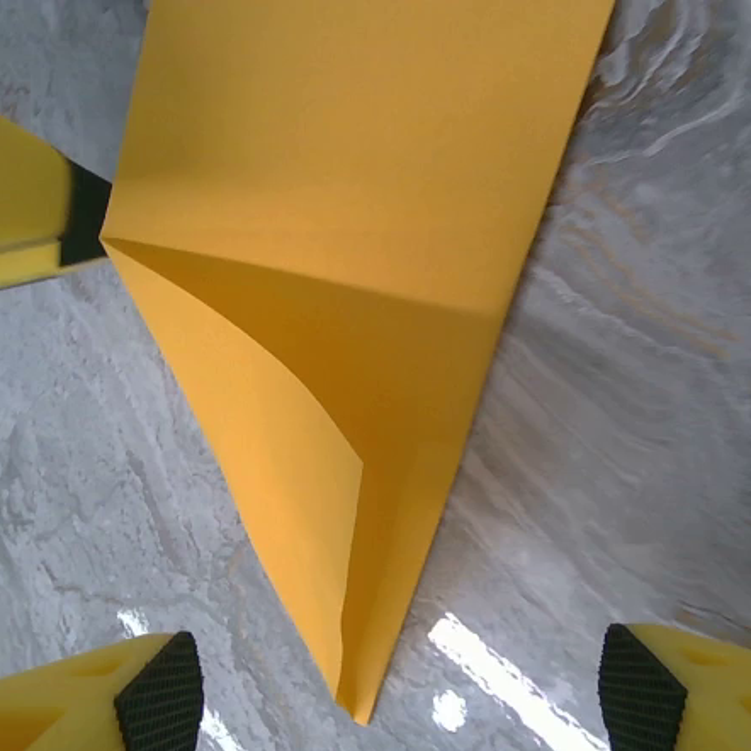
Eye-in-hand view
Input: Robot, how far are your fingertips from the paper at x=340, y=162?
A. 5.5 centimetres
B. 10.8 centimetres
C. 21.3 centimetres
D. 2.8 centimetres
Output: B
